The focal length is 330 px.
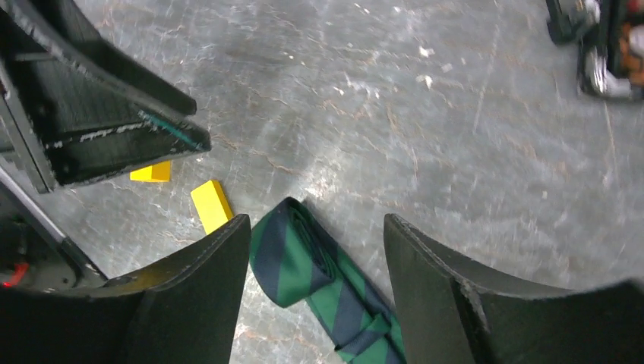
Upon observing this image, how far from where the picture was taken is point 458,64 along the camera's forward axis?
261mm

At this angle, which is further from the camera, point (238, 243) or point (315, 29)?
point (315, 29)

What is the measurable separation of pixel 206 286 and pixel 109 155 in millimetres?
130

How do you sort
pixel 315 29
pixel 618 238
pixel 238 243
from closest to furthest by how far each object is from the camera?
pixel 238 243 < pixel 618 238 < pixel 315 29

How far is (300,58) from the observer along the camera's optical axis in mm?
300

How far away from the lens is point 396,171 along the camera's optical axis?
0.267 meters

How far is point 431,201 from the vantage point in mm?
258

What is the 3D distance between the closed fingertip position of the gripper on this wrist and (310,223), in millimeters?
126

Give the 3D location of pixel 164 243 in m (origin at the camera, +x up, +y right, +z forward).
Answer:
(-0.060, -0.155, 0.324)

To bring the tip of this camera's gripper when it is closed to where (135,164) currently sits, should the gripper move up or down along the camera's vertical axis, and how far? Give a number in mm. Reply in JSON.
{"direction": "up", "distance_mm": 28}

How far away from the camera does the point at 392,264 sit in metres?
0.135

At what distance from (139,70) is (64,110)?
0.285 ft

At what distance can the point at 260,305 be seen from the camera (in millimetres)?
290

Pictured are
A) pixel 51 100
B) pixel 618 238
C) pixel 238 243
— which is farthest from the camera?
pixel 618 238

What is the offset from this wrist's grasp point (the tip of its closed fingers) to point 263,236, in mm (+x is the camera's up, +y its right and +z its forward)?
(-23, -41, 92)

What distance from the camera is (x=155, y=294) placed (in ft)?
0.210

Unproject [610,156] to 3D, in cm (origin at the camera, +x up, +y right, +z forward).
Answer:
(1.9, 20.2, 22.7)

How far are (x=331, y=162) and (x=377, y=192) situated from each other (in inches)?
1.85

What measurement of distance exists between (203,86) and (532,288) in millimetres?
328

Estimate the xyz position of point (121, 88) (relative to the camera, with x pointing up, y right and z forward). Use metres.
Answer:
(0.049, -0.102, 0.167)

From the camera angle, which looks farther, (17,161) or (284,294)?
(284,294)

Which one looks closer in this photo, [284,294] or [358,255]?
[284,294]

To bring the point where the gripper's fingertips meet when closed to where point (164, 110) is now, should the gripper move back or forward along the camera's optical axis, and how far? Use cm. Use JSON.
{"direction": "forward", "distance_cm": 3.5}

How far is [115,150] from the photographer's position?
0.592 feet

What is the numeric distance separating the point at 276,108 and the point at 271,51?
0.182 feet

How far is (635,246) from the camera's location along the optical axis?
21.9cm

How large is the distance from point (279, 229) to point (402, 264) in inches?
5.33
